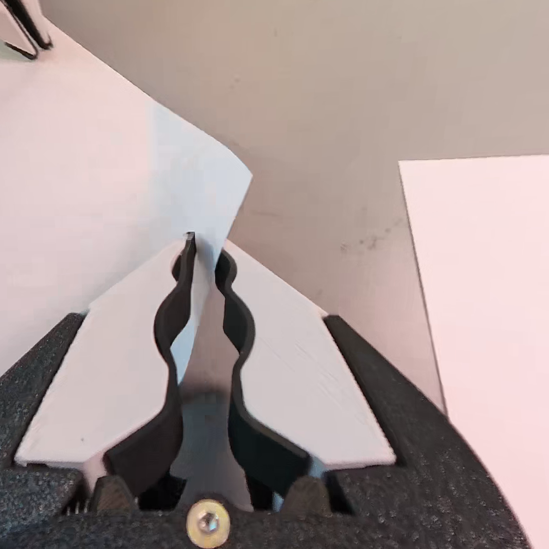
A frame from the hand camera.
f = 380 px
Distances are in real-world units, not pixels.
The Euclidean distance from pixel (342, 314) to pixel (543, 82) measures 16 centimeters.
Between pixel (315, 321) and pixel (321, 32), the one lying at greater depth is pixel (321, 32).
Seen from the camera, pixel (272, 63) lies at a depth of 21 centimeters.
